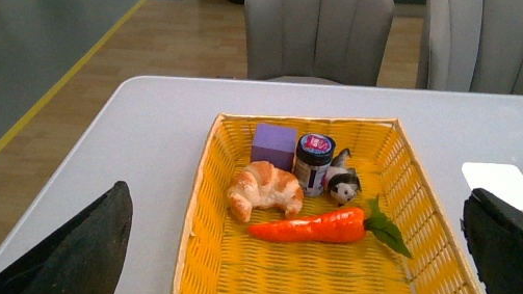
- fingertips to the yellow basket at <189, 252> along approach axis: 205 mm
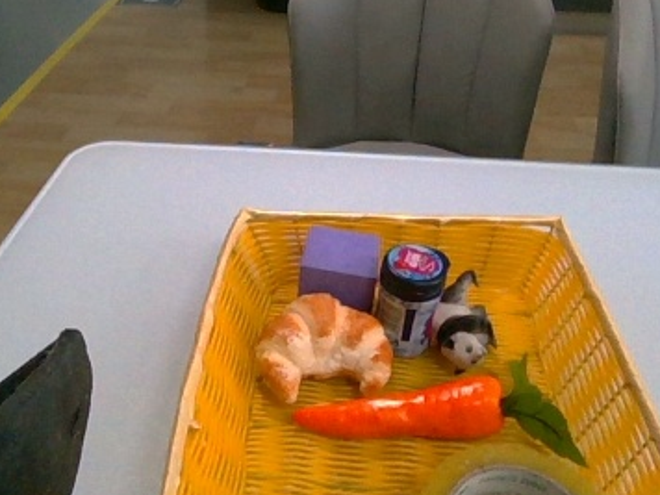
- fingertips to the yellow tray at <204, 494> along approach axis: 196 mm
